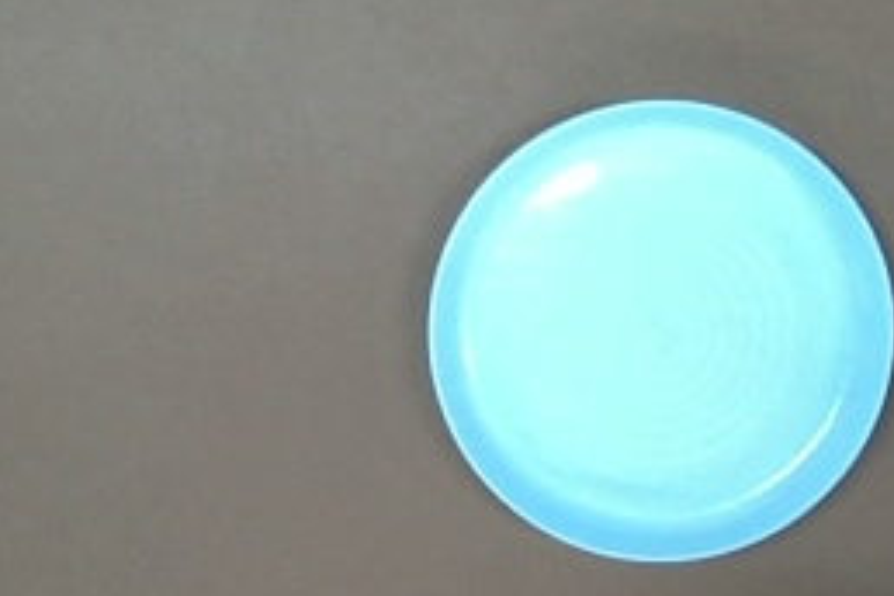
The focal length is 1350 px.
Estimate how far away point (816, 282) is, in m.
0.535
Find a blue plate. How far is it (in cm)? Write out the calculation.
Position in the image: (660, 330)
Edges: (661, 102), (661, 563)
Size in the image = 563 - 102 = 461 px
True size ≈ 18.6 cm
Distance = focal length * true size / size in the image = 1350 * 18.6 / 461 = 54.5 cm
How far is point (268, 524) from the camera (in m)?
0.592
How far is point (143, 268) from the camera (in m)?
0.583
